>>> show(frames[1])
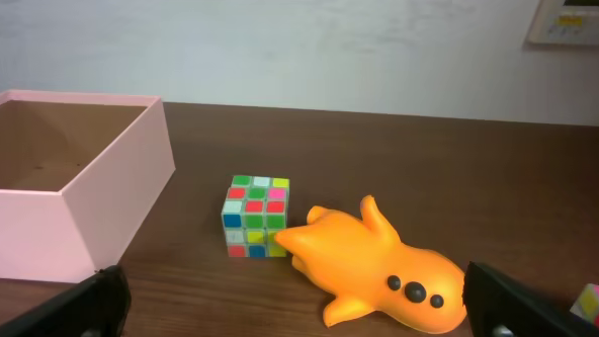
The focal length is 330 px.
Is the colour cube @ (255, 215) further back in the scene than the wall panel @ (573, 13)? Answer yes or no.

No

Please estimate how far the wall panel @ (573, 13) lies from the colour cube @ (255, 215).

574 mm

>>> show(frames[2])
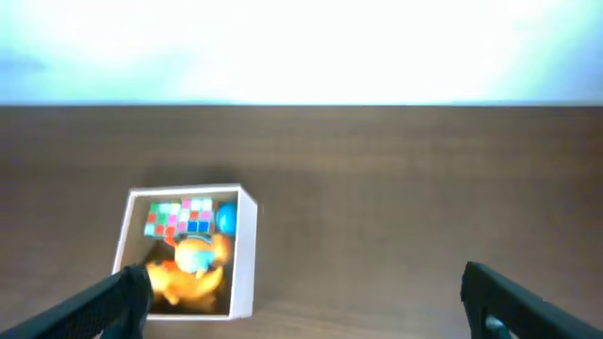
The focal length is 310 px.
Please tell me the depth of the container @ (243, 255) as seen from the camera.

465 mm

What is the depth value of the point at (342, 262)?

507 mm

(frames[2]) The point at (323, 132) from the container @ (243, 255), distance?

286 mm

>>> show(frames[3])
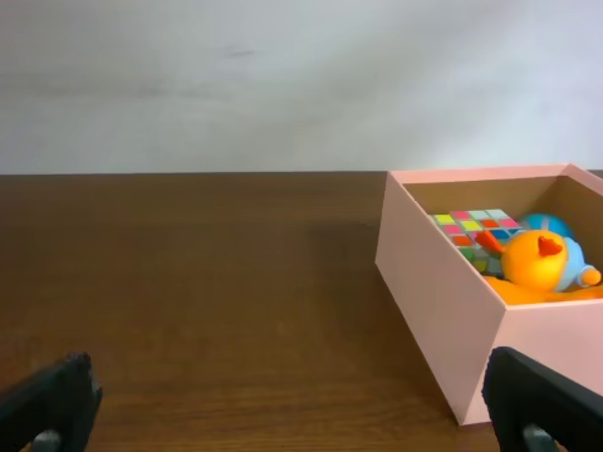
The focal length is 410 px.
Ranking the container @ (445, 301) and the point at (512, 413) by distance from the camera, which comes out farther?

The container @ (445, 301)

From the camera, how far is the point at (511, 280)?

319 mm

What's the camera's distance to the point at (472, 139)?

625 mm

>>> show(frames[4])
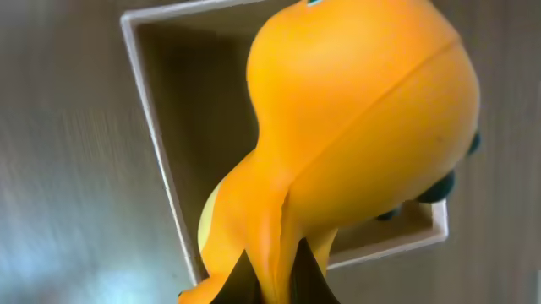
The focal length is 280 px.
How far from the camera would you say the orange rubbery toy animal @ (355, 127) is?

68 mm

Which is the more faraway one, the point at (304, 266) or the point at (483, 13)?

The point at (483, 13)

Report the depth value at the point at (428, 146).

69 mm

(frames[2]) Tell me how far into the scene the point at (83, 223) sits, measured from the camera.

602 mm

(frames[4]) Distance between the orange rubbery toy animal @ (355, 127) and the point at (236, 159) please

216 mm

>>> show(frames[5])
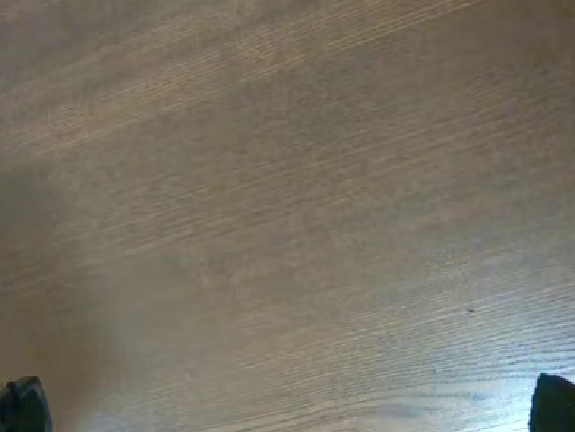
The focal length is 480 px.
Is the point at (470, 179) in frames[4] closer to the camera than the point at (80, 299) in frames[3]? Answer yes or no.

Yes

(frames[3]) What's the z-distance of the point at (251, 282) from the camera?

398 mm

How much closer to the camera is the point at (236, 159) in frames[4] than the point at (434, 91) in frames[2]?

299 mm

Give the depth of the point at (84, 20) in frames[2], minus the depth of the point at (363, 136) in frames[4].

433 mm

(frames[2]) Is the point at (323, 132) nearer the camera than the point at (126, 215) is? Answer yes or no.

No

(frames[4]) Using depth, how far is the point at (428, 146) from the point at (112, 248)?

304 mm

